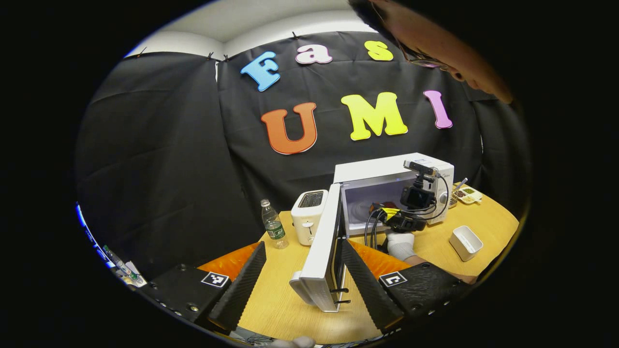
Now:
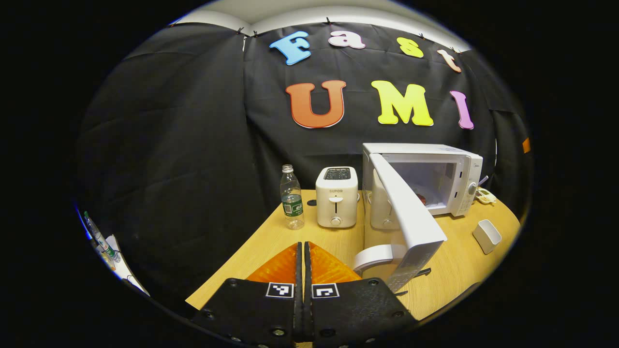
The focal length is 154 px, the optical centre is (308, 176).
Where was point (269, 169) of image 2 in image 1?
[257, 195]
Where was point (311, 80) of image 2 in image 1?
[283, 105]
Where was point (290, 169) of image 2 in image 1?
[267, 203]
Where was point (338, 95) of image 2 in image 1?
[309, 118]
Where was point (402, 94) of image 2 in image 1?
[373, 106]
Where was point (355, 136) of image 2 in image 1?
[331, 156]
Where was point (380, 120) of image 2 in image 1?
[352, 137]
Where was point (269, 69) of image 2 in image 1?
[243, 98]
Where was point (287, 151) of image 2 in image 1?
[270, 178]
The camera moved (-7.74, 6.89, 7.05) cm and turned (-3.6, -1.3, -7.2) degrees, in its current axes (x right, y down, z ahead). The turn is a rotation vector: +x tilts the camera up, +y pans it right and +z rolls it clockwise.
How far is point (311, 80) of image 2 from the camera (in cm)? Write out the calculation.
Same point in image 1: (283, 105)
Lens distortion: too large to triangulate
Depth by eye ~ 65.0 cm
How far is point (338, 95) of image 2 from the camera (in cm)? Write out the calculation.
Same point in image 1: (309, 118)
Lens distortion: too large to triangulate
Depth by eye ~ 65.3 cm
